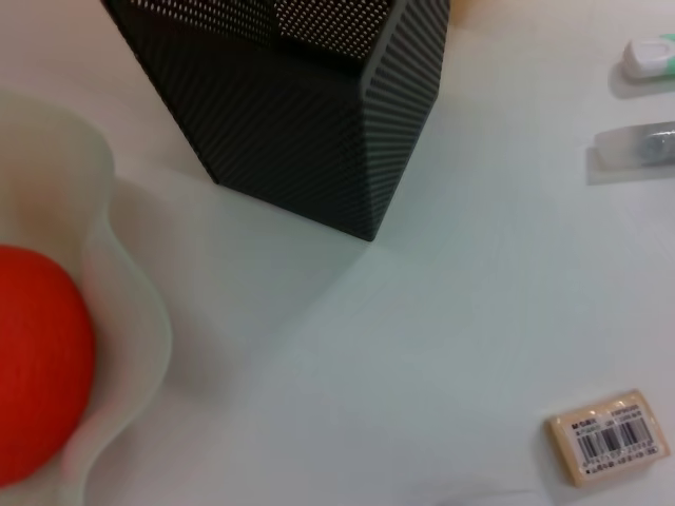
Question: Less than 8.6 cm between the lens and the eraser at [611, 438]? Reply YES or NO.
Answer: NO

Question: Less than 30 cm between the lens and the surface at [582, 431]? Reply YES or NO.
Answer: YES

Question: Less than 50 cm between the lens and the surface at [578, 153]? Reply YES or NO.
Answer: YES

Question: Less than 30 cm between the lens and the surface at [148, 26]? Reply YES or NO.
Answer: YES

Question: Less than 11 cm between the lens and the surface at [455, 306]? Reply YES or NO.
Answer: NO

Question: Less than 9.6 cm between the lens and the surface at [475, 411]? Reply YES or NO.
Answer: NO

